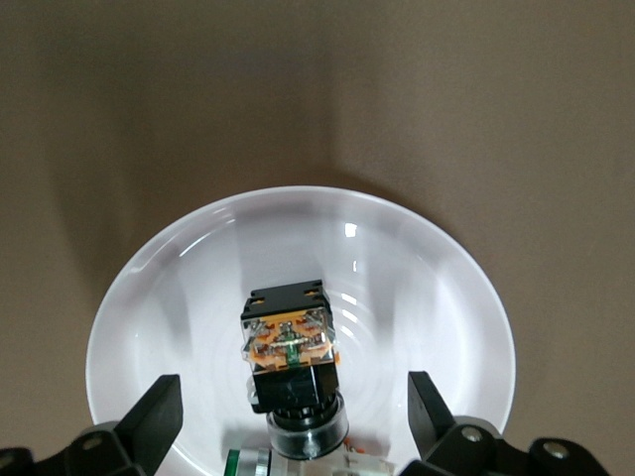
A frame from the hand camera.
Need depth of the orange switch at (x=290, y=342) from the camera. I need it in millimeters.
about 147 millimetres
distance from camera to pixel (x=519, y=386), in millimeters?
about 191 millimetres
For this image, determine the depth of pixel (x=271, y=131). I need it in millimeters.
about 153 millimetres
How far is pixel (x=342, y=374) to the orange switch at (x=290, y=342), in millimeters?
about 47 millimetres
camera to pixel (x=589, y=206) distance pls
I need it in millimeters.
about 167 millimetres
